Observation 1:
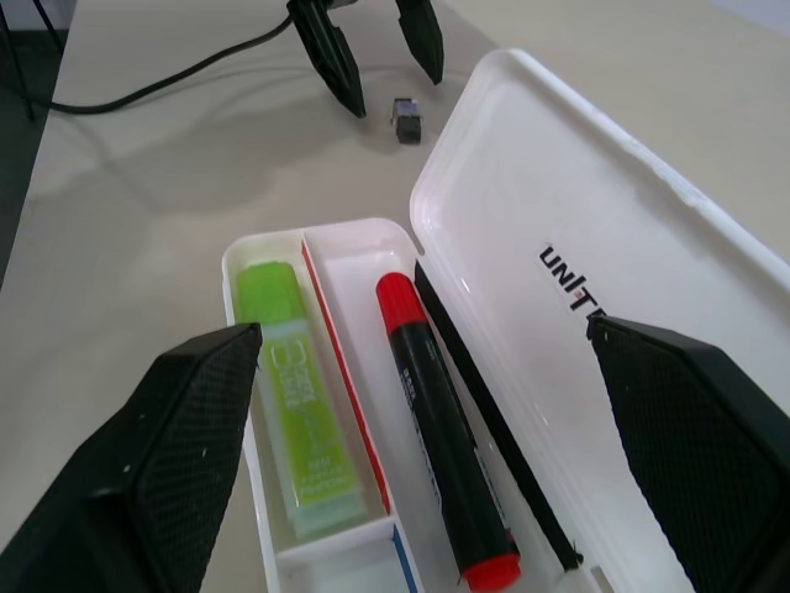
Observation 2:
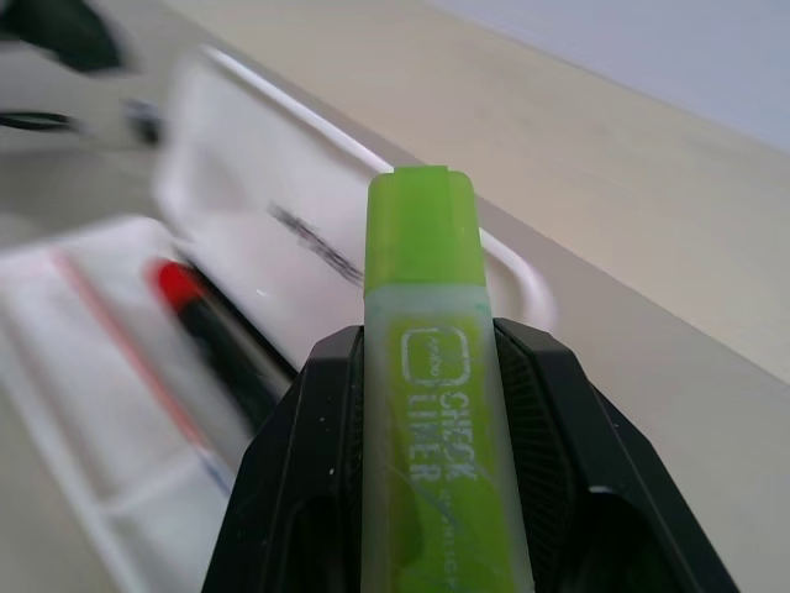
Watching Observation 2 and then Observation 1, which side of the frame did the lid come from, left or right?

Right.

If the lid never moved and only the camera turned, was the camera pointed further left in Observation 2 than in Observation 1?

Yes.

